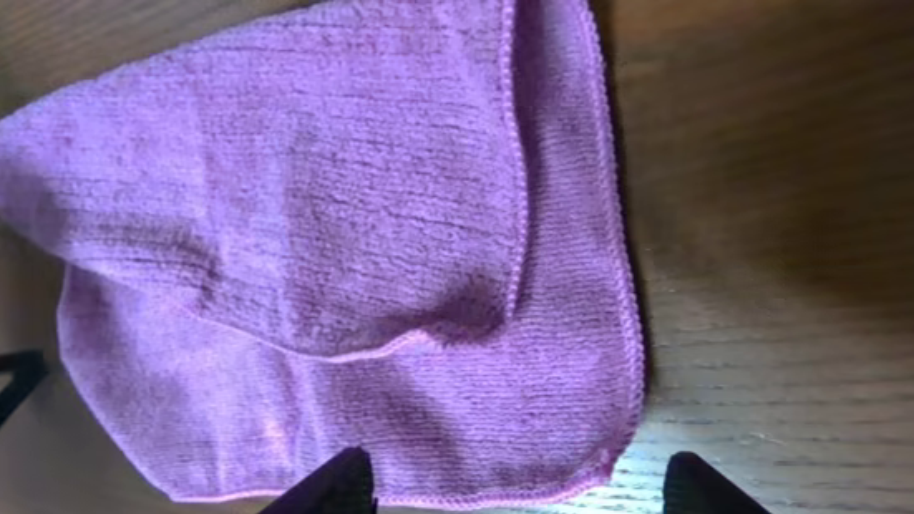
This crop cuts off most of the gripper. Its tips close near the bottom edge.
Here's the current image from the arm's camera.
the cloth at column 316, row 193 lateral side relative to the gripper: left
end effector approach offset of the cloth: 11.9cm
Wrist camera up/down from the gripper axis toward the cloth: up
